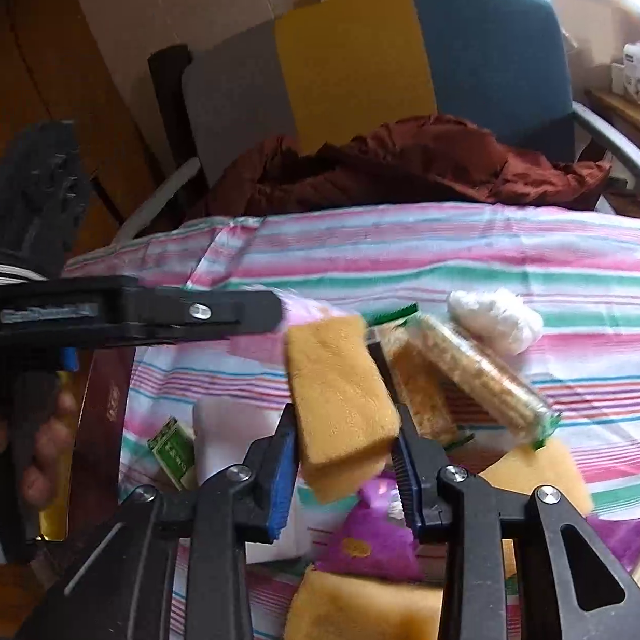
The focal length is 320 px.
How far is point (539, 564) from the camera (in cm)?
4.7
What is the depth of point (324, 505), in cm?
16.7
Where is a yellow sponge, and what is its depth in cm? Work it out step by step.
Position in the image: (347, 416)
Endpoints: (296, 414), (391, 400)
Span in pixels = sqrt((391 - 296)^2 + (414 - 400)^2) = 96 px
Physical span ≈ 3.2 cm
Distance = focal length * physical span / span in pixels = 320 * 3.2 / 96 = 10.7 cm
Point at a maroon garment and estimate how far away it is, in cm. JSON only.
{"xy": [422, 158], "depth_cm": 38.2}
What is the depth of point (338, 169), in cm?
42.6
